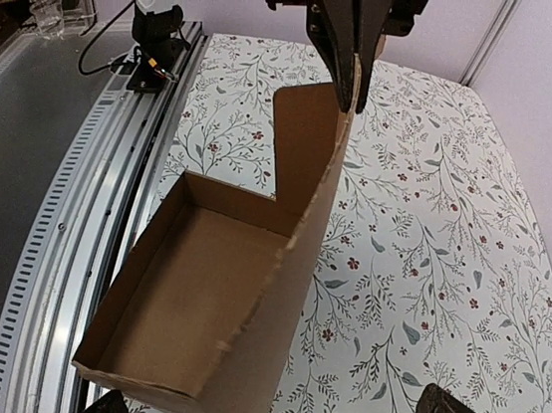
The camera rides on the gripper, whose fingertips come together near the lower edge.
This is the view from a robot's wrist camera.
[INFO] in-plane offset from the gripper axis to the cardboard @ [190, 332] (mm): left by 85 and down by 157
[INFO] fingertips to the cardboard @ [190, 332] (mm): 281
